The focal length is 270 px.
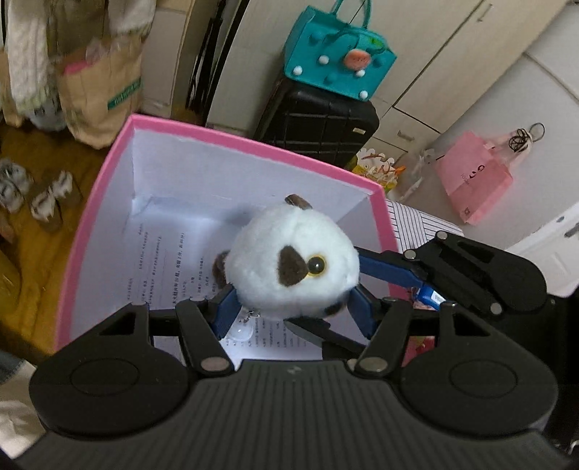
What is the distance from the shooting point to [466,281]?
0.430 ft

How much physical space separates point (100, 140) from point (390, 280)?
3.157 ft

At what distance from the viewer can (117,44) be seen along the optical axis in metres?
0.574

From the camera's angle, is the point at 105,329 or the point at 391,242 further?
the point at 391,242

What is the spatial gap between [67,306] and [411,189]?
1.321 meters

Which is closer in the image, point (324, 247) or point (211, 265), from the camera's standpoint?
point (324, 247)

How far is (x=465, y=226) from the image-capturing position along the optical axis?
3.056 feet

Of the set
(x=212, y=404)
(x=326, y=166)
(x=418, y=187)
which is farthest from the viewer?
(x=418, y=187)

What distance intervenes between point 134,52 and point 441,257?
990 millimetres

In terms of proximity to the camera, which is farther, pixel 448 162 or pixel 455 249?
pixel 448 162

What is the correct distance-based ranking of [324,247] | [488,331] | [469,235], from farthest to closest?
[469,235] > [324,247] > [488,331]

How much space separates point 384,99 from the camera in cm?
96.8

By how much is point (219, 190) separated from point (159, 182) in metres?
0.051

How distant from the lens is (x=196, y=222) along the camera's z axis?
0.242m

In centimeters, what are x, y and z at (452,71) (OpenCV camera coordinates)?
(64.2, -60.7, 81.5)

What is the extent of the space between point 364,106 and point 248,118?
18.13 inches

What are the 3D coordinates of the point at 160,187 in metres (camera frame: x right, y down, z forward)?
(-0.111, -0.030, 0.207)

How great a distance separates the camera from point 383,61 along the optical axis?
65.5 centimetres

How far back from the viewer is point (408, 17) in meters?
0.645

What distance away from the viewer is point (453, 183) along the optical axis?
3.109 feet

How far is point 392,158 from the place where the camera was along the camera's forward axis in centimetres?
125.0

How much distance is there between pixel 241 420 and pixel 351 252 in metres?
0.113

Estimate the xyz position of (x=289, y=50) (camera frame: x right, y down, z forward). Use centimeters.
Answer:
(-0.7, -49.1, 65.6)
